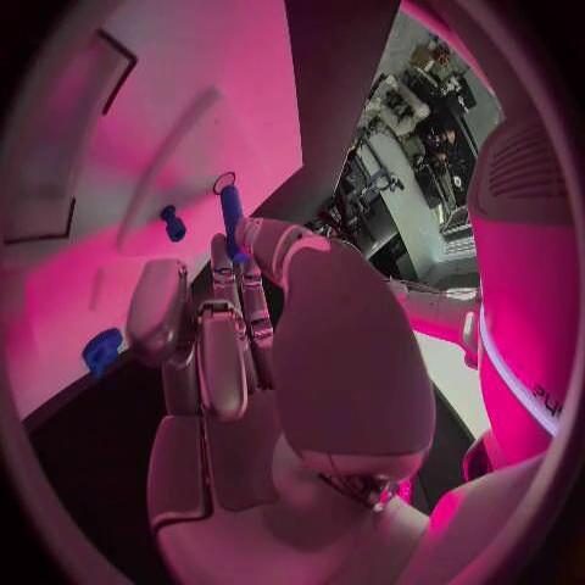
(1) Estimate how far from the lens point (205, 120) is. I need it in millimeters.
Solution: The camera is 68 mm from point (205, 120).
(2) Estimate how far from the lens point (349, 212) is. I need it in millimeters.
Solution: The camera is 530 mm from point (349, 212).
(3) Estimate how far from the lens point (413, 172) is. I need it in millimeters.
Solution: The camera is 1864 mm from point (413, 172).
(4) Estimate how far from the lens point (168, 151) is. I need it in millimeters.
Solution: The camera is 65 mm from point (168, 151).
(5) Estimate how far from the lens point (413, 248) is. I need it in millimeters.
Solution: The camera is 2303 mm from point (413, 248).
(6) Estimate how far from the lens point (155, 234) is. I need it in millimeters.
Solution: The camera is 103 mm from point (155, 234).
